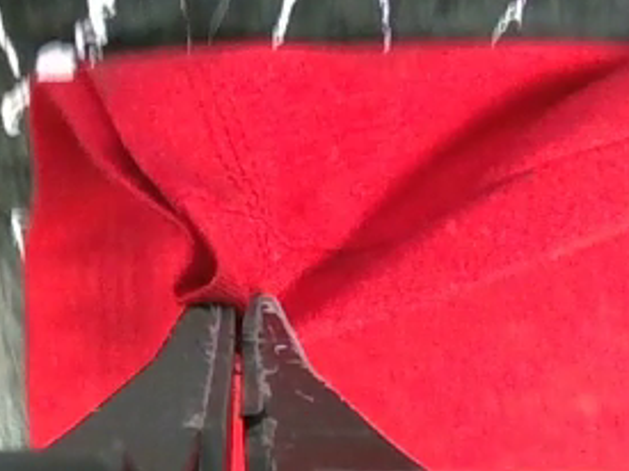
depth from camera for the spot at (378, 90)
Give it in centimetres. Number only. 19.9
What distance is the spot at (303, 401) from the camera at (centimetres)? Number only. 9.7
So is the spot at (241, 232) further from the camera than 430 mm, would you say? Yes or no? No
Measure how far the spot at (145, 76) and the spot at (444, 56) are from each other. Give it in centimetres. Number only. 7.0
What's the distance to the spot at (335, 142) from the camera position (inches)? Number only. 7.6
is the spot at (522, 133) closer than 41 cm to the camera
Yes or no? Yes
